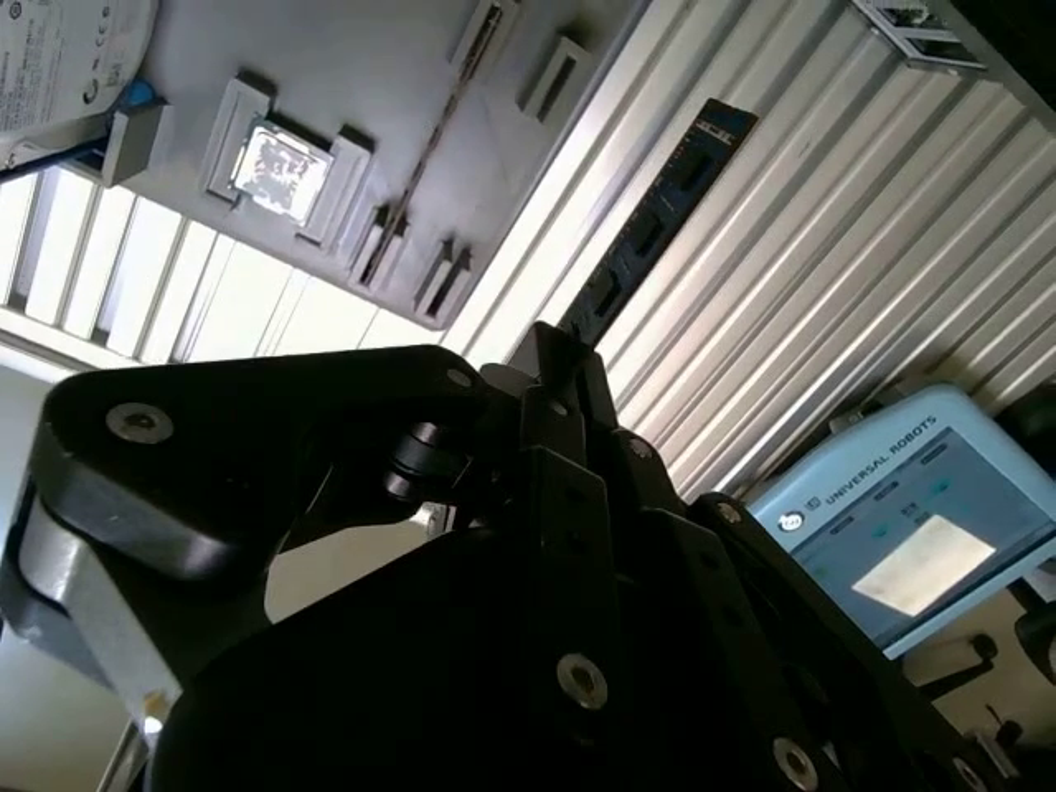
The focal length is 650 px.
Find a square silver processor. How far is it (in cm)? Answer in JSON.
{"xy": [281, 169], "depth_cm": 29.3}
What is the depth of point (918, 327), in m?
0.39
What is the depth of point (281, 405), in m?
0.09
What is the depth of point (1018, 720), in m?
1.82
